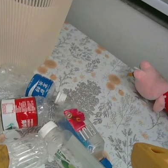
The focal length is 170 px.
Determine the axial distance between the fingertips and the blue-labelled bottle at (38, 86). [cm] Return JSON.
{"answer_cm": 27}
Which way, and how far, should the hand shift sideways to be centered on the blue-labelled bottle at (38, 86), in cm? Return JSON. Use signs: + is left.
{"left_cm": 7}
